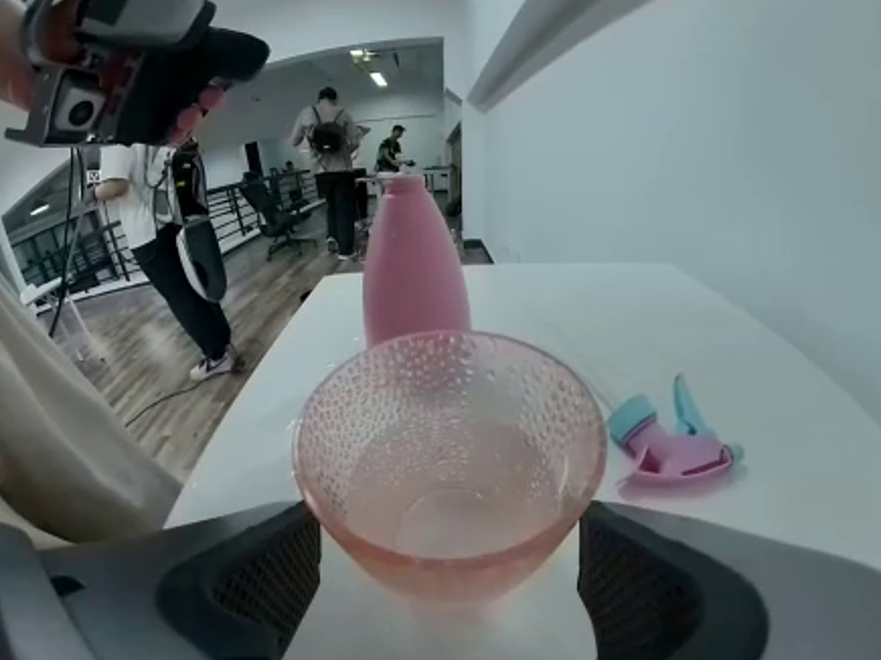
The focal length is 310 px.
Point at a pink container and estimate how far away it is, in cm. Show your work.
Pixel: (414, 282)
Edges: (364, 263), (454, 248)
Apparent size = √((454 − 364)² + (263 − 248)²) = 91 px
True size ≈ 6.2 cm
Depth = focal length × true size ÷ apparent size = 310 × 6.2 ÷ 91 = 21.1 cm
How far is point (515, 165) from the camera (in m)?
1.686
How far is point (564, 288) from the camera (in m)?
0.392
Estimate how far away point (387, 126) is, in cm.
442.0
